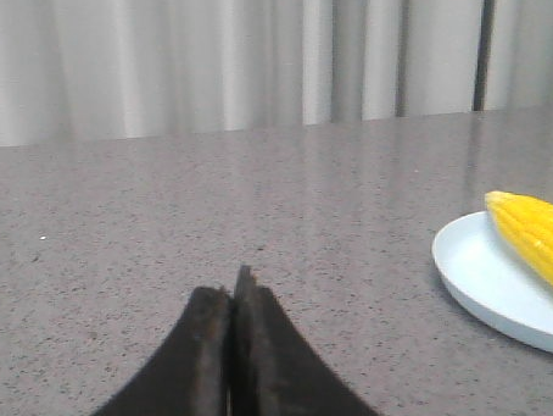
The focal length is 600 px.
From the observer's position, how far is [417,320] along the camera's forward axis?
15.59 inches

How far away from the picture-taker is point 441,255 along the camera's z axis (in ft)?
1.447

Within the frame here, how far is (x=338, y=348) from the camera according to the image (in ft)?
1.213

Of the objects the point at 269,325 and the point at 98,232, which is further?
the point at 98,232

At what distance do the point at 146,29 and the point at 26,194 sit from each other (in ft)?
0.867

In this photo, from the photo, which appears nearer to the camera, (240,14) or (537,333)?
(537,333)

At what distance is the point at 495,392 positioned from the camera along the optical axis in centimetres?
33.6

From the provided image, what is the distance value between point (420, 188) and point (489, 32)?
0.351 metres

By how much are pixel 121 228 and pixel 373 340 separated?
0.833 ft

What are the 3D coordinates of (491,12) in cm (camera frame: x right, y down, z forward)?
(28.6, -26.1, 82.0)

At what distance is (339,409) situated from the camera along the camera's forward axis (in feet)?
0.254

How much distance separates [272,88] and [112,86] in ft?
0.701

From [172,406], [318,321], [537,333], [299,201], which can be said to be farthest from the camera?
[299,201]

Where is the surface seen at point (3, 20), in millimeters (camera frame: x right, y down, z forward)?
(-322, -221, 683)

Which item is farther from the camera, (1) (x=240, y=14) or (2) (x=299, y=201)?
(1) (x=240, y=14)

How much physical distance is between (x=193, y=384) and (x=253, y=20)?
729 millimetres

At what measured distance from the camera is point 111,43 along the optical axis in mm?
726

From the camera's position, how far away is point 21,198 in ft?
1.932

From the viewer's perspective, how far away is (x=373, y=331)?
0.385 m

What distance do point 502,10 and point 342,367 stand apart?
63.4cm

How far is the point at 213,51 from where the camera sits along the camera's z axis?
76.6 centimetres

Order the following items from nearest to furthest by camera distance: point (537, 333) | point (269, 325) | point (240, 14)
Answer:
point (269, 325) → point (537, 333) → point (240, 14)

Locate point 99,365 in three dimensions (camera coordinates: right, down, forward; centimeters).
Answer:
(-10.6, 9.4, 35.4)
